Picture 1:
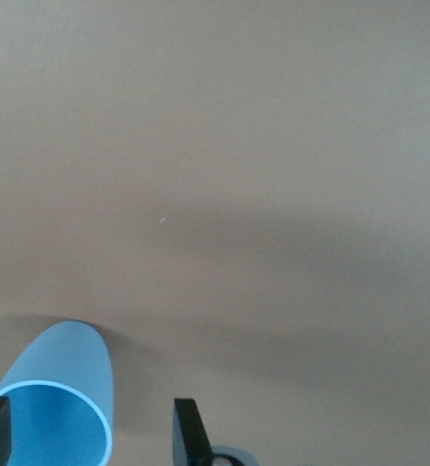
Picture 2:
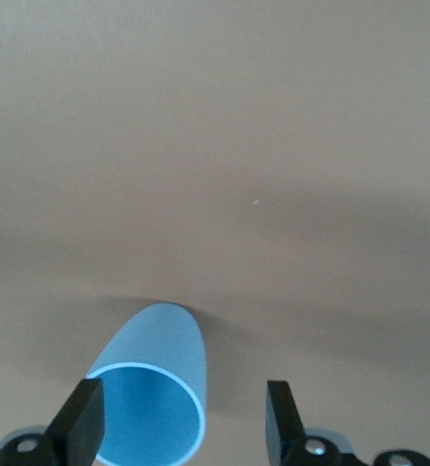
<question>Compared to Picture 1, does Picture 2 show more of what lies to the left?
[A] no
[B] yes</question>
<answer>B</answer>
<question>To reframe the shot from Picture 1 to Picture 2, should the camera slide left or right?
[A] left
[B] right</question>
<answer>A</answer>
